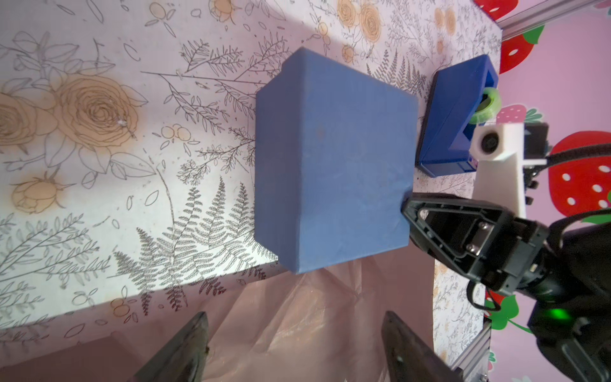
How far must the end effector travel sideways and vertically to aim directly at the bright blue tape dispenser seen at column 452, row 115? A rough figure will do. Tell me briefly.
Approximately 230 millimetres right and 52 millimetres up.
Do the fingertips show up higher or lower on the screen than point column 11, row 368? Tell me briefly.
In the photo, the fingertips appear higher than point column 11, row 368.
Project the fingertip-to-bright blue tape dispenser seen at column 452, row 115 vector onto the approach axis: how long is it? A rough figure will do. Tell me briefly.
262 millimetres along the approach axis.
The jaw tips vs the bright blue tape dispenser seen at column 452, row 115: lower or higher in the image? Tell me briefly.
The jaw tips are lower in the image.
